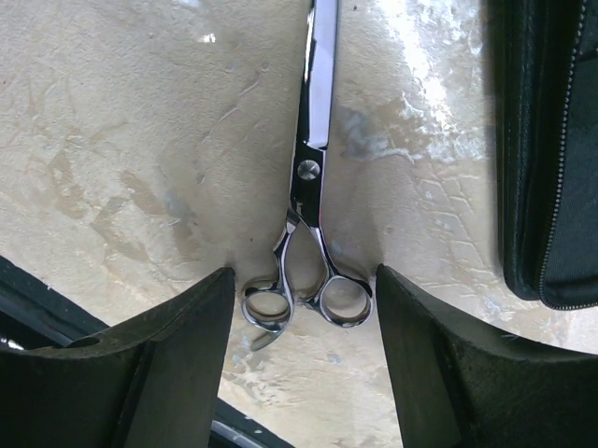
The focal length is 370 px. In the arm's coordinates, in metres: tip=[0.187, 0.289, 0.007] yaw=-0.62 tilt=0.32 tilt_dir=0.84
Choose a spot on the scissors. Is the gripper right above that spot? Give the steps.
Scissors: at (310, 145)
Going straight down, the gripper lands at: (302, 271)
Error right in the image: about 0.004 m
Error up in the image: about 0.055 m
Image right, in the arm's axes = (cos(yaw), sin(yaw)) = (cos(-0.62), sin(-0.62)) = (0.814, -0.581)
Image up, in the arm's axes = (-sin(yaw), cos(yaw)) = (0.581, 0.814)
Move = error right * image right + error up * image up = 0.004 * (0.814, -0.581) + 0.055 * (0.581, 0.814) = (0.035, 0.042) m
New position = tip + move = (0.187, 0.289) + (0.035, 0.042) = (0.222, 0.331) m
Length of the move = sqrt(0.035^2 + 0.042^2) = 0.055 m
Lined up (within 0.02 m)? 0.055 >= 0.02, so no
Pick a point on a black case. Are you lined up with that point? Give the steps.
Black case: at (547, 74)
Going straight down, the gripper lands at: (302, 271)
Error right in the image: about 0.065 m
Error up in the image: about 0.078 m
Image right, in the arm's axes = (cos(yaw), sin(yaw)) = (cos(-0.62), sin(-0.62)) = (0.814, -0.581)
Image up, in the arm's axes = (-sin(yaw), cos(yaw)) = (0.581, 0.814)
Move = error right * image right + error up * image up = 0.065 * (0.814, -0.581) + 0.078 * (0.581, 0.814) = (0.098, 0.026) m
New position = tip + move = (0.187, 0.289) + (0.098, 0.026) = (0.285, 0.315) m
Length of the move = sqrt(0.098^2 + 0.026^2) = 0.101 m
Lined up (within 0.02 m)? 0.101 >= 0.02, so no
